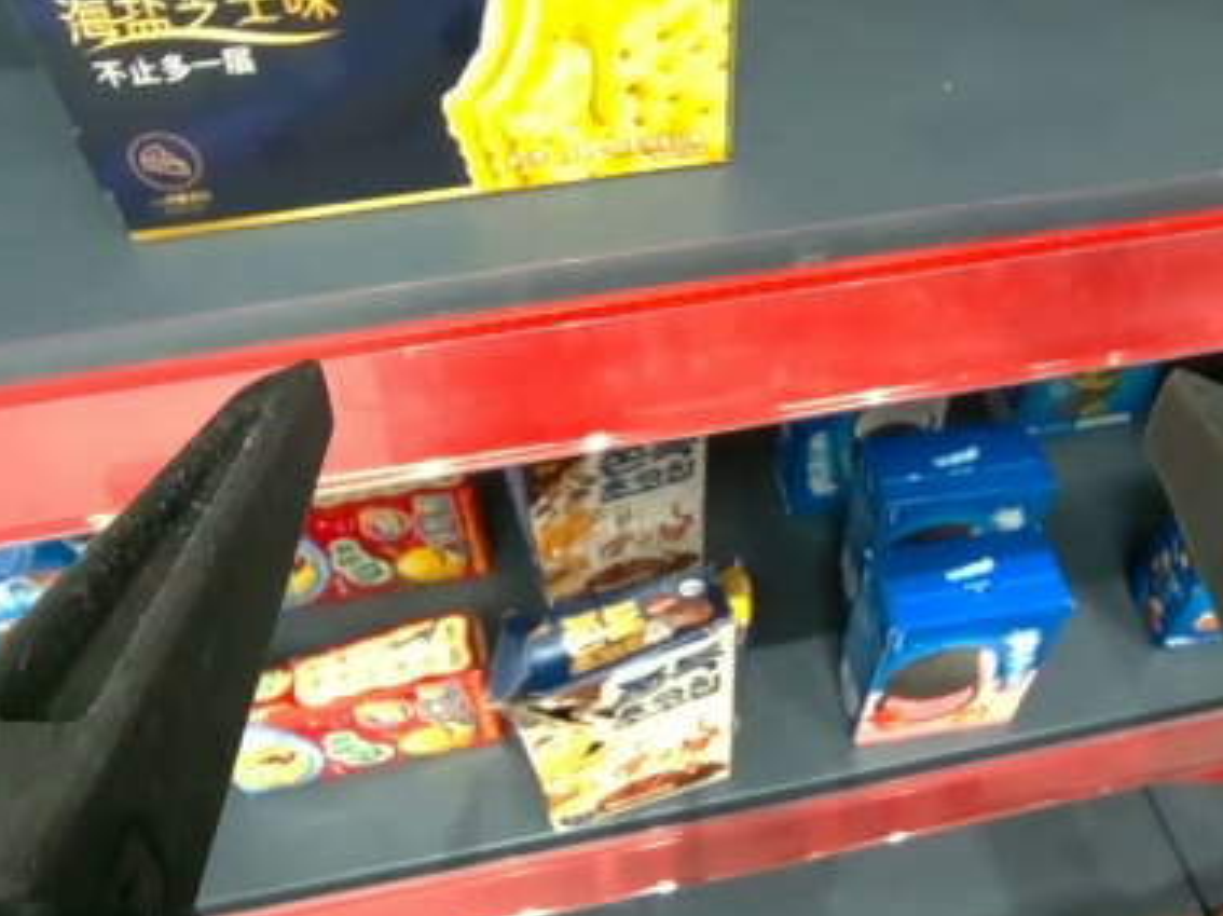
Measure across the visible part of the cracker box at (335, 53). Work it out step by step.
True span ≈ 16.0 cm
Opposite edges: (40, 53), (732, 53)
Span in pixels = 732 - 40 = 692 px
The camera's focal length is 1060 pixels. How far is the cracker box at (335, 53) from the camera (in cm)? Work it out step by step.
Distance from the camera = focal length · true span / span in pixels = 1060 · 16.0 / 692 = 24.5 cm
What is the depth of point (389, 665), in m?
0.551
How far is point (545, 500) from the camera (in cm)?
57.0
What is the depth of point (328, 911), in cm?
55.7
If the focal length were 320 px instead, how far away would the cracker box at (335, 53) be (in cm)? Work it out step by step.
Distance from the camera = focal length · true span / span in pixels = 320 · 16.0 / 692 = 7.4 cm
